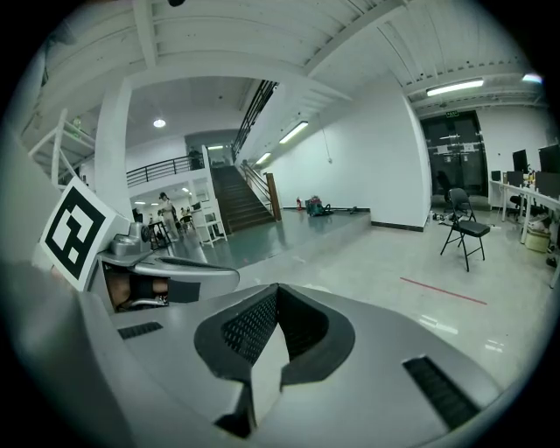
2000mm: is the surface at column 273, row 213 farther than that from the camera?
yep
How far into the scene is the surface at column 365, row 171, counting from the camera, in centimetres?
about 222.6cm
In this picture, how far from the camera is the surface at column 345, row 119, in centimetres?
about 216.9cm
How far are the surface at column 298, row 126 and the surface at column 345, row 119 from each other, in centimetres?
about 101.6cm
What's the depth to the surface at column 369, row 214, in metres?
about 2.341m
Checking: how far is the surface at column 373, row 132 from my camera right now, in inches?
about 71.7in
